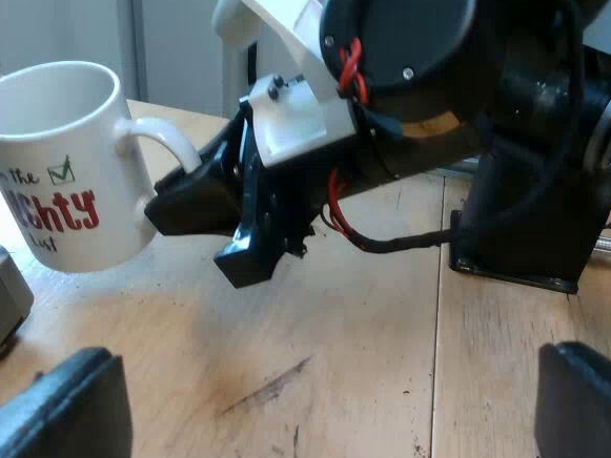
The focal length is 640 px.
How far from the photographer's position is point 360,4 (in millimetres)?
237

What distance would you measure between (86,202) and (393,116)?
179 mm

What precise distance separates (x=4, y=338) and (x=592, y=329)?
0.369 m

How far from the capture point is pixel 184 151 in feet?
1.103

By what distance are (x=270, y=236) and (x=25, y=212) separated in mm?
142

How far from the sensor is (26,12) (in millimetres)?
1342

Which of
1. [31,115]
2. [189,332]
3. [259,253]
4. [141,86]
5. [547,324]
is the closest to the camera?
[259,253]

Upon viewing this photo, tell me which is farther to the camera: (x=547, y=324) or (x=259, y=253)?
(x=547, y=324)

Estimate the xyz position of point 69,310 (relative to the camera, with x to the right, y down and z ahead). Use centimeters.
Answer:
(-14.6, 5.1, 39.9)

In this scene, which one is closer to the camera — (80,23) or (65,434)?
(65,434)

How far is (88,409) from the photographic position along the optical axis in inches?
4.10

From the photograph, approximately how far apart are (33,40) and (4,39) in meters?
0.060

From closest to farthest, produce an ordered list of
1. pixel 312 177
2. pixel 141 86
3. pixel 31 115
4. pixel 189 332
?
pixel 312 177, pixel 31 115, pixel 189 332, pixel 141 86

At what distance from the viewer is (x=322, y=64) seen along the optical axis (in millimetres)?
272

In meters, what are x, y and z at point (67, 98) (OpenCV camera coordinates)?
(-0.132, -0.073, 0.364)

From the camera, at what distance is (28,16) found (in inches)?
53.02

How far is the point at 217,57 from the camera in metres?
1.412

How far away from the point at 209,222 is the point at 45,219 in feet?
0.281

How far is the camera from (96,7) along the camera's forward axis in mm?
1331

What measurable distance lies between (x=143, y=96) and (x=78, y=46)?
16.7 cm

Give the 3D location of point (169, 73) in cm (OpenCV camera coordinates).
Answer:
(-30.1, -34.7, 144.8)

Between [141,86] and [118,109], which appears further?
[141,86]

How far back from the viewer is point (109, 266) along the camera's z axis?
1.225 ft
